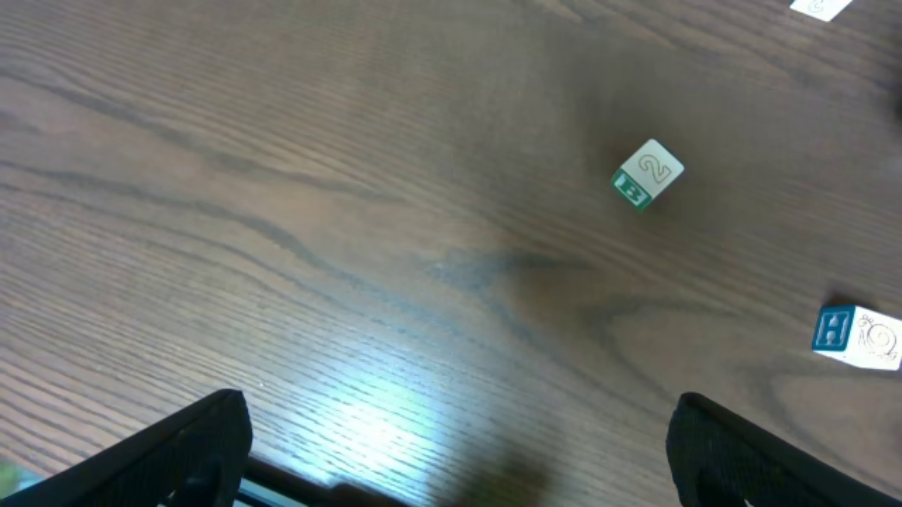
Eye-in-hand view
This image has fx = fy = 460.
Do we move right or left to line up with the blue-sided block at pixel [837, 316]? right
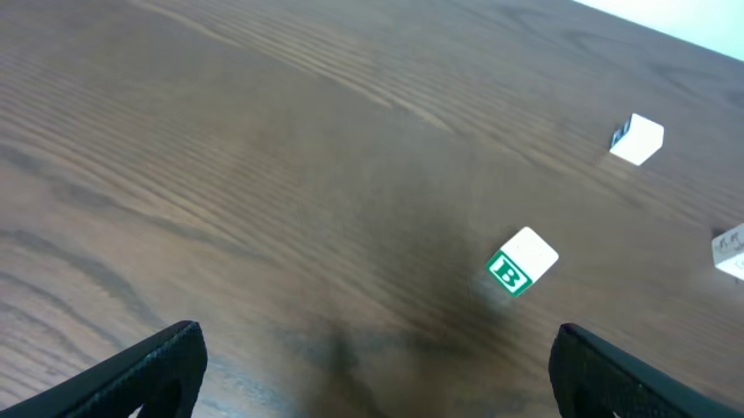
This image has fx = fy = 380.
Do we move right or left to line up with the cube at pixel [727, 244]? right
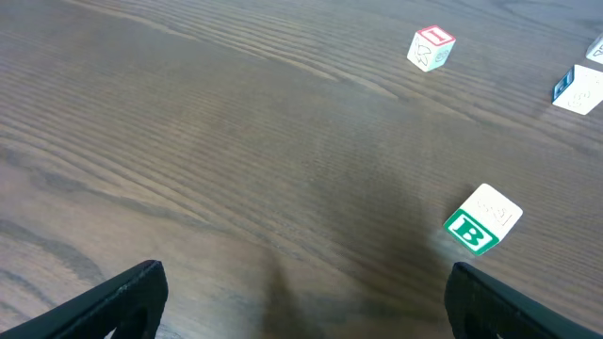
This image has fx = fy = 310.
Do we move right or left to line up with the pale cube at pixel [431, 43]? right
